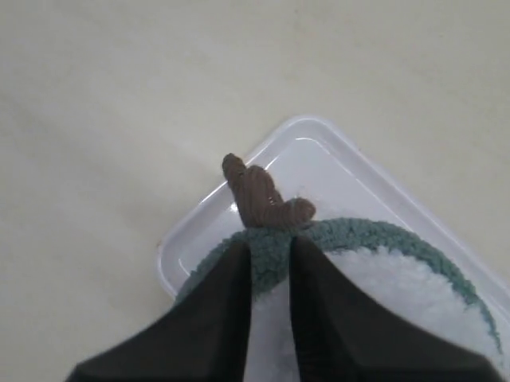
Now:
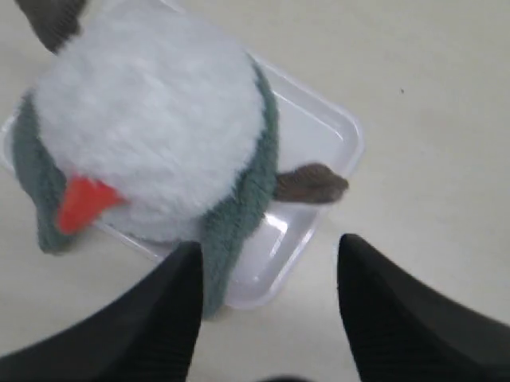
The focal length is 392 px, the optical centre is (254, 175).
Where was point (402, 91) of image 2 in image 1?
out of view
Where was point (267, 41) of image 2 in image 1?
[449, 204]
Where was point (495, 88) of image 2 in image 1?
out of view
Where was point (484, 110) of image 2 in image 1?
out of view
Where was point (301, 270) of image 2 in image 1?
out of view
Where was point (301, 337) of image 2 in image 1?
out of view
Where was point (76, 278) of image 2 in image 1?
out of view
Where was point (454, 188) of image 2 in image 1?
out of view
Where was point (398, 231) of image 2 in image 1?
out of view
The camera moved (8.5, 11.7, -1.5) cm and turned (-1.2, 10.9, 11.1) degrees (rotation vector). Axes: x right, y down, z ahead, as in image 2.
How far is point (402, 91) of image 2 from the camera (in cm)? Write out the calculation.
In image 1: out of view, so can't triangulate
Estimated depth ≈ 37.0 cm
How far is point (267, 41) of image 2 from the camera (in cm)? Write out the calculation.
In image 1: (449, 204)
Lens distortion: small
Without the rotation = (449, 204) rotated by (1.2, -10.9, -11.1) degrees = (364, 166)
Parallax in y = 166 - 41 = 125 px
Pixels from centre = 166 - 175 = -9 px
Depth = (focal length × move down - pixels from centre × move ahead) / parallax = (392 × 11.7 - (-9) × (-1.5)) / 125 = (4586.4 - 13.5) / 125 = 4572.9 / 125 = 36.6 cm
